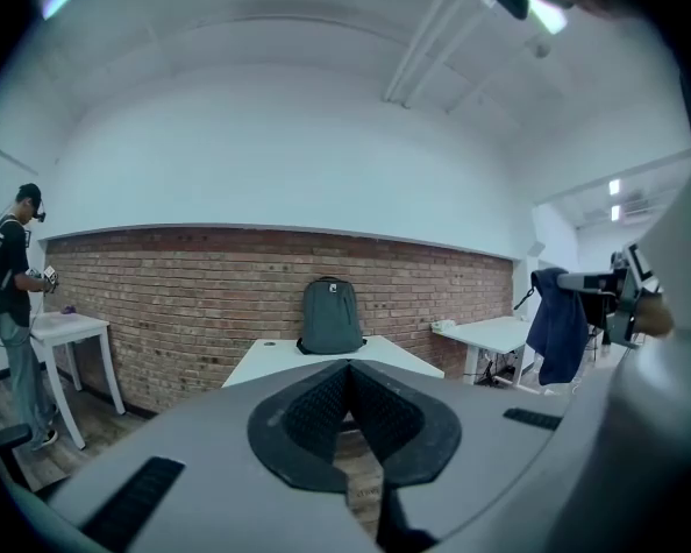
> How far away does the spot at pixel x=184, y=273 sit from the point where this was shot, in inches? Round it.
Around 34 inches
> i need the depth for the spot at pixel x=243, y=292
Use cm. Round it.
Around 96 centimetres
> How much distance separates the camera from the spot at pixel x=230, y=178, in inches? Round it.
Around 32 inches
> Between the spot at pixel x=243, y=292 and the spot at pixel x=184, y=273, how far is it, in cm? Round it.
Around 43 centimetres
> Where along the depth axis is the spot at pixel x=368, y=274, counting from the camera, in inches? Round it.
Around 46 inches
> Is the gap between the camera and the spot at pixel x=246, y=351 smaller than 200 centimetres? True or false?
True
